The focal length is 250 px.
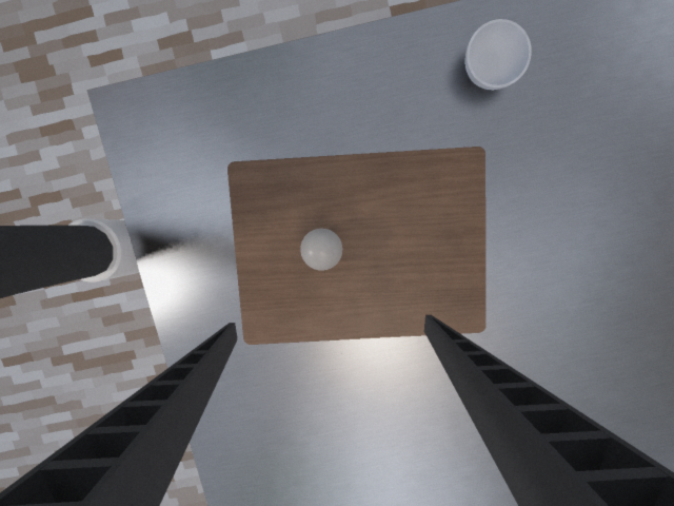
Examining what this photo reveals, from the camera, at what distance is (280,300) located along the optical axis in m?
0.375

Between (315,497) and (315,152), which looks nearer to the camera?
(315,152)

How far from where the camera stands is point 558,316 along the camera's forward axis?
0.374 metres

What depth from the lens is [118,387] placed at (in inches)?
40.87

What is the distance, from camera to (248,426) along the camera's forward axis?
395 mm

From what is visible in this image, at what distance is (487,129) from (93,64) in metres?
1.352

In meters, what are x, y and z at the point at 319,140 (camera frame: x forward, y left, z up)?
(0.354, 0.025, 0.159)

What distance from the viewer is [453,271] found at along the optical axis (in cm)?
36.9

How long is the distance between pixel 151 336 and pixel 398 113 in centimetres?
120.0

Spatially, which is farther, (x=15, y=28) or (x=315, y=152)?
(x=15, y=28)

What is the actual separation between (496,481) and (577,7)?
699mm

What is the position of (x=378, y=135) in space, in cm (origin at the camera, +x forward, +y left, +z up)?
(35.2, -5.9, 16.5)

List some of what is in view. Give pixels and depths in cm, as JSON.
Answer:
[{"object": "ball", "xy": [321, 249], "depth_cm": 31.1}, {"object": "bowl", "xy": [497, 54], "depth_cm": 33.7}]

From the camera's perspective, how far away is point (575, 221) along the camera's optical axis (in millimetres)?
361

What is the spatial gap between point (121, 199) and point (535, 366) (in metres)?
0.665

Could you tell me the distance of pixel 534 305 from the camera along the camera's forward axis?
373mm

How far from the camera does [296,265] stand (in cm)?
37.0

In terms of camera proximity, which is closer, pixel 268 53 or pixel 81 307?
pixel 268 53
